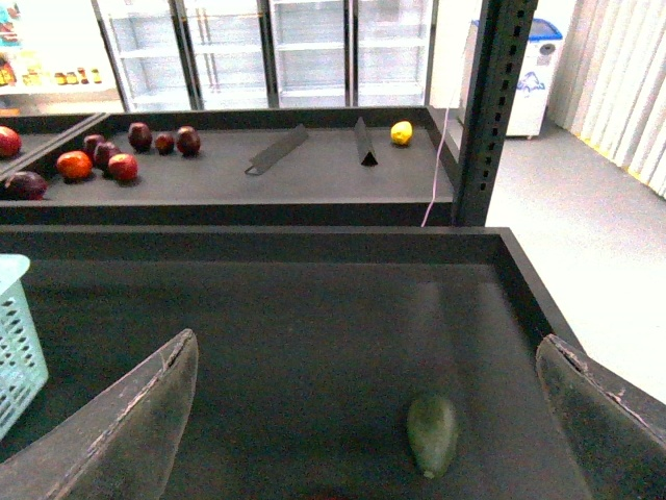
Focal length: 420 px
- Could you check which is nearer to the camera, pixel (x=61, y=192) or pixel (x=203, y=320)?
= pixel (x=203, y=320)
- What is the depth value of pixel (x=365, y=116) (cm)? Digits only.
= 144.2
- I need to know: is pixel (x=124, y=139) nearer the camera than pixel (x=272, y=482) is? Return a boolean.
= false
- Checking: how far is pixel (x=124, y=139) from pixel (x=365, y=116) (cm)? Digits only.
= 84.4
- Depth estimate for pixel (x=488, y=473), please. Give it in cm. Digits only.
= 45.2
